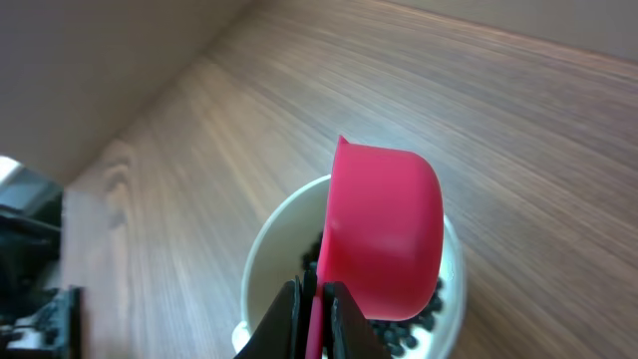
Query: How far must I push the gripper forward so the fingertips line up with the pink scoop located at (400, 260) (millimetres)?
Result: 27 millimetres.
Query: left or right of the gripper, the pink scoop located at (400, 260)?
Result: Right.
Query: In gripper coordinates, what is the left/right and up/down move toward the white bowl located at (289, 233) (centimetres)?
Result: Left: 2.5 centimetres, then down: 9.7 centimetres.
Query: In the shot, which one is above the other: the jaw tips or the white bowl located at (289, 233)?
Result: The white bowl located at (289, 233).
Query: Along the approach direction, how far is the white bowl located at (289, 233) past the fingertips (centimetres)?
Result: 17.6 centimetres.
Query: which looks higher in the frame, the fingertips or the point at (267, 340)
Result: The fingertips.
